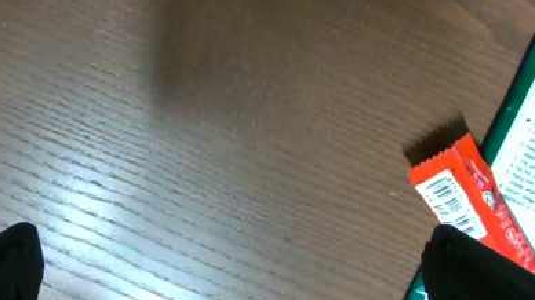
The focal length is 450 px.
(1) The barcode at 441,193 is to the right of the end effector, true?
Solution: yes
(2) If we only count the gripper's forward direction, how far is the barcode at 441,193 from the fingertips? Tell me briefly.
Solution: 3.3in or so.
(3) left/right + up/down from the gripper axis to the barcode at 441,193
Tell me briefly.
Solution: Go 3.6in to the right and 2.0in down.
